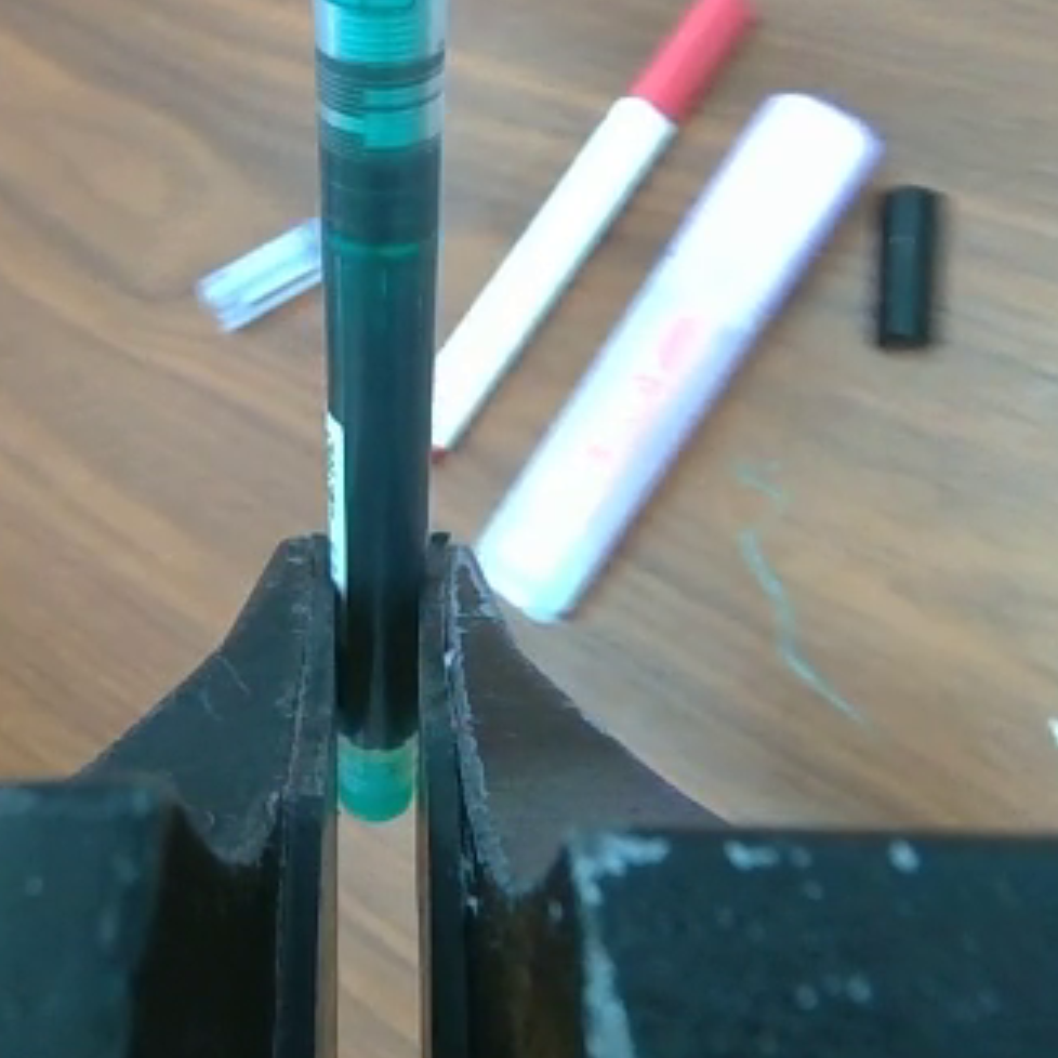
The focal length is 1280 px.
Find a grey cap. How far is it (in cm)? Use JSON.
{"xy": [261, 277], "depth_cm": 31.3}
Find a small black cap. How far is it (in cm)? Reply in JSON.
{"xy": [907, 264], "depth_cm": 24.4}
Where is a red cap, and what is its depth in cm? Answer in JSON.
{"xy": [696, 50], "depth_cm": 26.8}
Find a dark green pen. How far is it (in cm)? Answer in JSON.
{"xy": [378, 108], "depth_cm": 9.4}
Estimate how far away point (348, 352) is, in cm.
10.8
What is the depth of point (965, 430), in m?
0.244
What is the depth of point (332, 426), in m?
0.115
